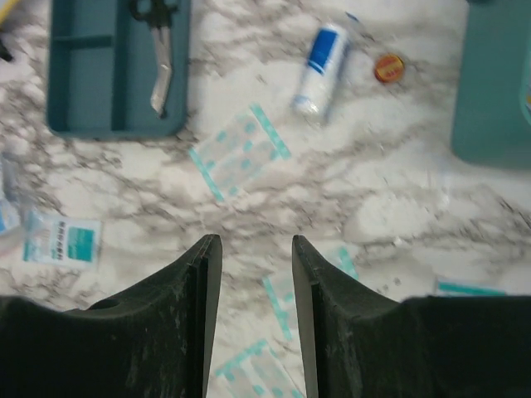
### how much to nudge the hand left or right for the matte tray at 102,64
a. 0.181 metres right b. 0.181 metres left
b

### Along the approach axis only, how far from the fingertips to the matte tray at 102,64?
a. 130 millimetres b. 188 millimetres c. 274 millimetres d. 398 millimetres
c

